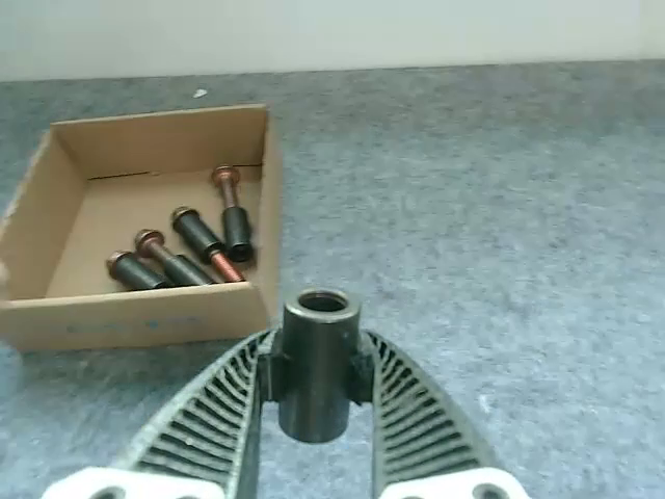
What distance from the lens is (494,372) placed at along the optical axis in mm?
247

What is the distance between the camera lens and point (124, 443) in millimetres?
239

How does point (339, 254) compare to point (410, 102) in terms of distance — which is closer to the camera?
point (339, 254)

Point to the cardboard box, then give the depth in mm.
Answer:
[136, 312], 242 mm

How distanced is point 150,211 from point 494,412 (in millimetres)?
261

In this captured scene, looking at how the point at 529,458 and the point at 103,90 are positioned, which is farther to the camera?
the point at 103,90

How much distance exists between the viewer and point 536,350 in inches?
9.94

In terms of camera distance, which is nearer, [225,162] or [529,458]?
[529,458]

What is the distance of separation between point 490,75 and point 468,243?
18.8 centimetres

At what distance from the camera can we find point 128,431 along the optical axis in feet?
0.80

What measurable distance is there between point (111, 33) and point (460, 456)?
0.47 m

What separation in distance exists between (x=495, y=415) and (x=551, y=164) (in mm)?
191

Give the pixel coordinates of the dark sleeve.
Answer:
(315, 364)

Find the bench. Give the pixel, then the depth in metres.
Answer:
(468, 208), 0.317 metres

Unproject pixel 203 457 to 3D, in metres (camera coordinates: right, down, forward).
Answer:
(-0.024, 0.036, 0.081)

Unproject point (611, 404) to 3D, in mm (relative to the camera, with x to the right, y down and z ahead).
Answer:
(132, 77, 233)

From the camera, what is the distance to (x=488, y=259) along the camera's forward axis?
0.29 meters

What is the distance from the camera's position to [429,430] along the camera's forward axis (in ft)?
0.29

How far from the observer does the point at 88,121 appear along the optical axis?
0.32 m

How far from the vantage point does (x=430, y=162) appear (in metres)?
0.35
